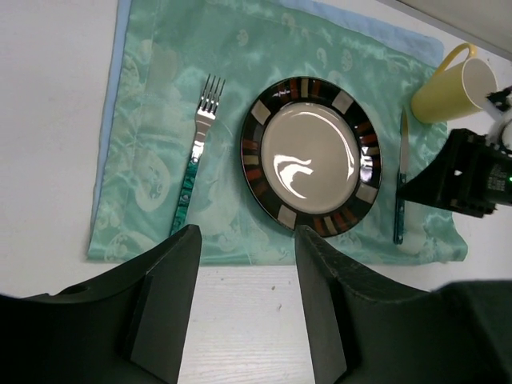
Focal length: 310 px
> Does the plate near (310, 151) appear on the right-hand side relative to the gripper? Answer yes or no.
Yes
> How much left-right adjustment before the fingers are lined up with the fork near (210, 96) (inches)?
About 2.1 in to the left.
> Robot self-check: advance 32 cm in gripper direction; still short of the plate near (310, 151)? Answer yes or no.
No
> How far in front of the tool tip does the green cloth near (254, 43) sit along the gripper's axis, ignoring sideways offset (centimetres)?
Something like 35.2 cm.
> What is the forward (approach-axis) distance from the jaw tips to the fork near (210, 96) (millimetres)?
About 269 mm, forward only.
